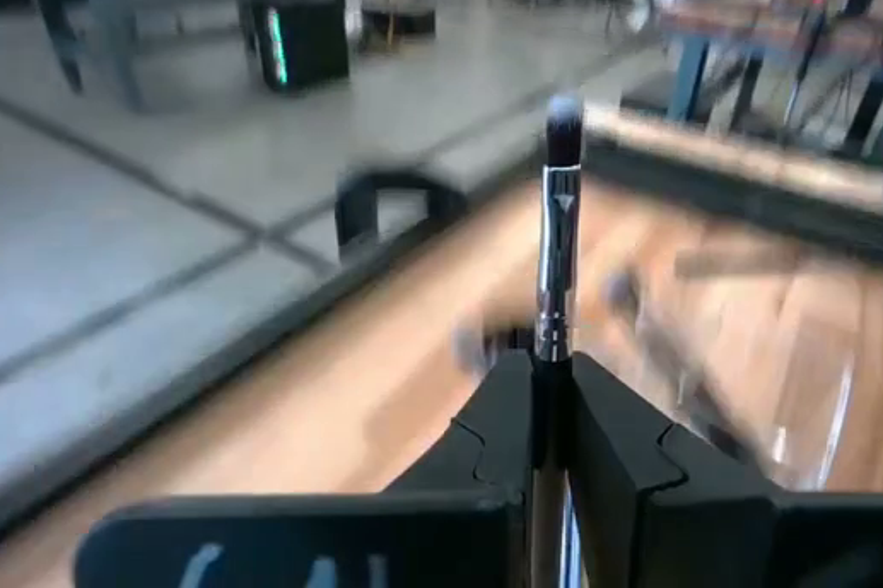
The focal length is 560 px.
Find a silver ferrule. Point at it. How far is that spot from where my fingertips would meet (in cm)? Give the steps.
Where the fingertips would meet: at (553, 382), depth ≈ 11.0 cm
Silver ferrule: at (561, 192), depth ≈ 9.0 cm
Forward = object depth - fingertip depth = 9.0 - 11.0 = -2.0 cm
Right of the fingertips ≈ -0.1 cm
Down from the fingertips ≈ -3.4 cm
Straight-line distance = sqrt(forward^2 + right^2 + down^2) = sqrt((-2.0)^2 + (-0.1)^2 + (-3.4)^2) = 3.9 cm
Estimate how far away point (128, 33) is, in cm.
284.0
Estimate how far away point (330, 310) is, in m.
0.337
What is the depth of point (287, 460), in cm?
25.3
